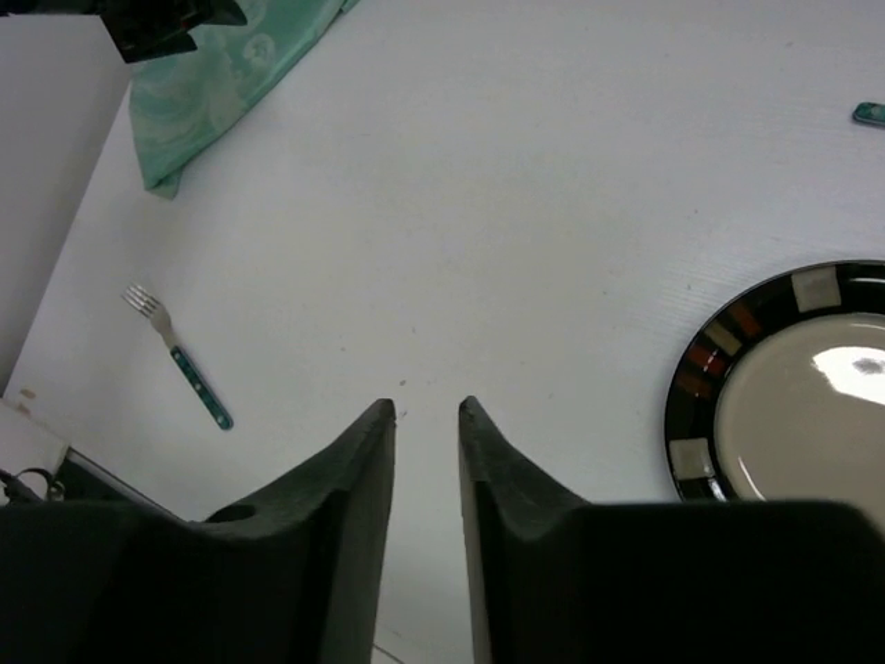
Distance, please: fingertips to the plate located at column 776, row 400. About 31.2 centimetres.
